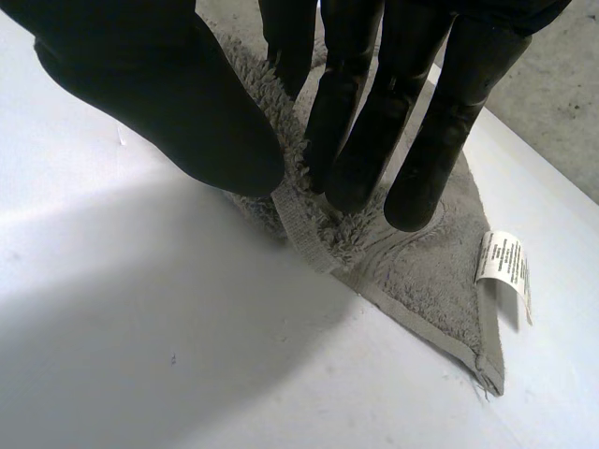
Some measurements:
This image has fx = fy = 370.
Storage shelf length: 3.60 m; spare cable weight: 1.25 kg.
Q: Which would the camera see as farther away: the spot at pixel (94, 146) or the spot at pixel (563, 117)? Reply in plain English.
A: I'd go with the spot at pixel (563, 117).
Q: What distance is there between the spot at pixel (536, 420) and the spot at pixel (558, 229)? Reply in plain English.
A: Somewhere around 25.9 centimeters.
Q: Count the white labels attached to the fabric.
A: There is one white label.
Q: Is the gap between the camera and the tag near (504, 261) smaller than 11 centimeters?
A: No
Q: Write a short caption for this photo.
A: Black robotic hand gripping a grey cloth
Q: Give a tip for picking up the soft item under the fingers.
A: Pinch a fold of the fabric firmly between the thumb and fingers, then lift it slowly.
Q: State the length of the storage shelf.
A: The storage shelf is 3.60 m long.
